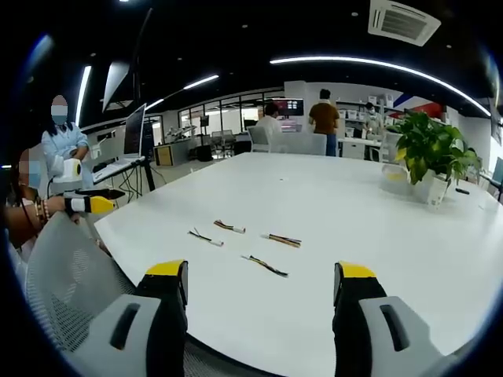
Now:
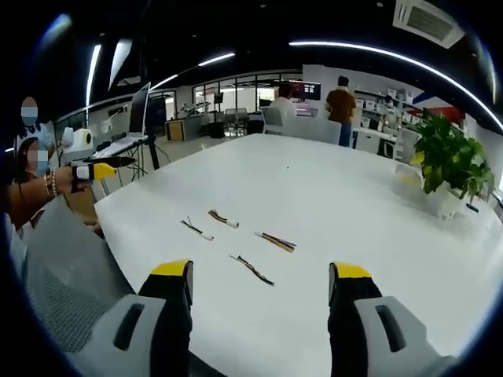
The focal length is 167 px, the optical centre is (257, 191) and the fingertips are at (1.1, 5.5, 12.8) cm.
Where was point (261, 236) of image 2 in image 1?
[267, 237]
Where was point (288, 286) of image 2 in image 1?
[300, 276]
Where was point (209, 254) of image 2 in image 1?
[221, 257]
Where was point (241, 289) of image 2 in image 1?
[257, 283]
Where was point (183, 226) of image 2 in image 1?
[191, 236]
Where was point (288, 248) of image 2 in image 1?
[295, 244]
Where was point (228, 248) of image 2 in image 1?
[238, 250]
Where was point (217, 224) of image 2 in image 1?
[224, 231]
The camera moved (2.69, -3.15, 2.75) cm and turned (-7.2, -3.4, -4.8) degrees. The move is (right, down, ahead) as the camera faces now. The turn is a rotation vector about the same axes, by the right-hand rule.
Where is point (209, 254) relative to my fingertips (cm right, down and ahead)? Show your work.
Same point in image 1: (221, 257)
Lens distortion: small
With the camera's turn undone = (221, 257) rotated by (7.2, 3.4, 4.8) degrees = (228, 231)
Disparity in y = 231 - 254 = -23 px
Pixels from centre = 231 - 191 = 40 px
Depth = (focal length * move down - pixels from centre * move ahead) / disparity = (167 * (-3.15) - 40 * 2.75) / (-23) = (-526.05 - 110) / (-23) = -636.05 / (-23) = 27.7 cm
Right of the camera ~ -8.7 cm
Down from the camera ~ 11.2 cm
From the fingertips = (right, down, depth) - fingertips = (-8.7, 11.2, 27.7) - (1.1, 5.5, 12.8) = (-9.8, 5.7, 14.9) cm
Is that point where the fingertips would close? no
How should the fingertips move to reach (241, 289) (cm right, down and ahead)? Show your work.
Same point in image 1: (257, 283)
Lens distortion: noticeable, but triangulation still works here
With the camera's turn undone = (257, 283) rotated by (7.2, 3.4, 4.8) degrees = (260, 257)
Disparity in y = 257 - 289 = -32 px
Pixels from centre = 257 - 191 = 66 px
Depth = (focal length * move down - pixels from centre * move ahead) / disparity = (167 * (-3.15) - 66 * 2.75) / (-32) = (-526.05 - 181.5) / (-32) = -707.55 / (-32) = 22.1 cm
Right of the camera ~ -2.4 cm
Down from the camera ~ 14.8 cm
From the fingertips = (right, down, depth) - fingertips = (-2.4, 14.8, 22.1) - (1.1, 5.5, 12.8) = (-3.5, 9.3, 9.3) cm
Is that point where the fingertips would close? no
